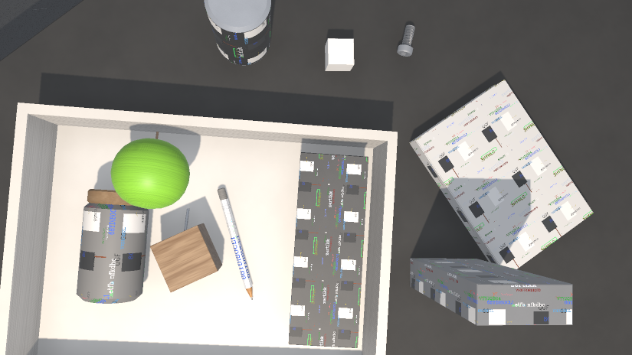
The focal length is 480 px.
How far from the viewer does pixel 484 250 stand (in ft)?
1.973

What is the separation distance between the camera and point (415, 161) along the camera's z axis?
0.609 meters

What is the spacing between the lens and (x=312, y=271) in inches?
20.14

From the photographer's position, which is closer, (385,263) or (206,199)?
(385,263)

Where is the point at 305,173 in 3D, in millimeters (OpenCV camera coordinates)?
(-12, -4, 517)

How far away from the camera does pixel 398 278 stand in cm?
59.9

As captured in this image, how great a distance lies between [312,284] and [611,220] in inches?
16.17

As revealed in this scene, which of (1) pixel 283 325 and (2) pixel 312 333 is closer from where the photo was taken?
(2) pixel 312 333

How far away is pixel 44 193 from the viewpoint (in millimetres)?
541

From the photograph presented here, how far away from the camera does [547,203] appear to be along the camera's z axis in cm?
59.6

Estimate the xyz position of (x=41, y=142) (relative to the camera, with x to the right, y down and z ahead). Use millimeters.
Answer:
(-303, -38, 528)

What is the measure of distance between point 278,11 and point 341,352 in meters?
0.427

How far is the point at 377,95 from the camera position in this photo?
609mm

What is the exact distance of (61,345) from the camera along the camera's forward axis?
1.812ft

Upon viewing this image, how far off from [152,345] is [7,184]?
253 millimetres

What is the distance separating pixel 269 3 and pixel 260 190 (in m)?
0.217

